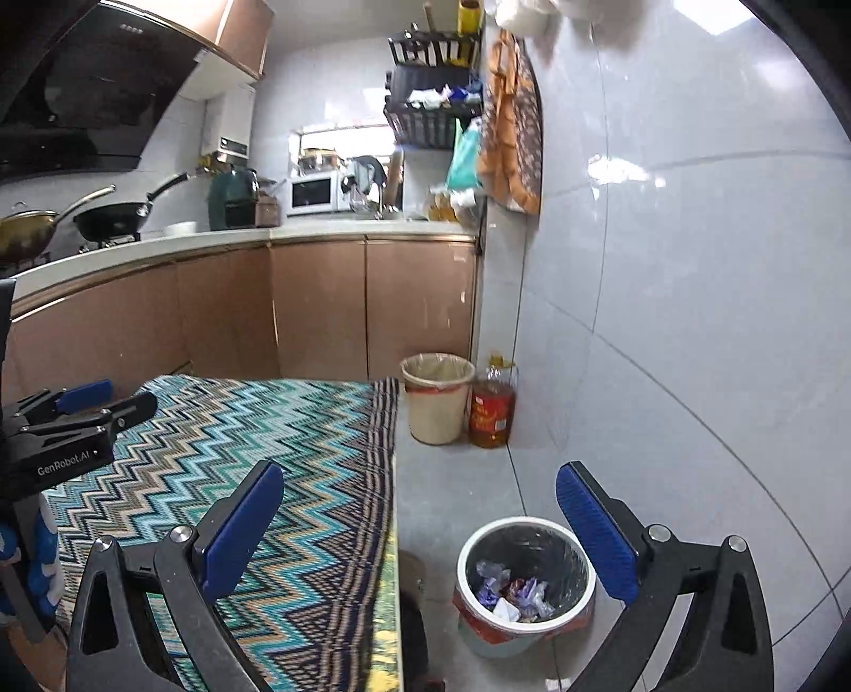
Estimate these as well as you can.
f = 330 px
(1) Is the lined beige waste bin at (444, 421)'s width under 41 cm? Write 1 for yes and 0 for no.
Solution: 1
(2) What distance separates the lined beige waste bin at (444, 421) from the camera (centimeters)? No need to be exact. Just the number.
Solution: 117
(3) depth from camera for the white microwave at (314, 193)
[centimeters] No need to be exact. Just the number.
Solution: 164
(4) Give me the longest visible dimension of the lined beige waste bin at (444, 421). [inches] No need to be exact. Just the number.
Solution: 14
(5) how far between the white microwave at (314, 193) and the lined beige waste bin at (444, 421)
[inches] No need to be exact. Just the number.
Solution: 58
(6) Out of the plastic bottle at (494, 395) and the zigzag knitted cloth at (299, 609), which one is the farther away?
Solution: plastic bottle
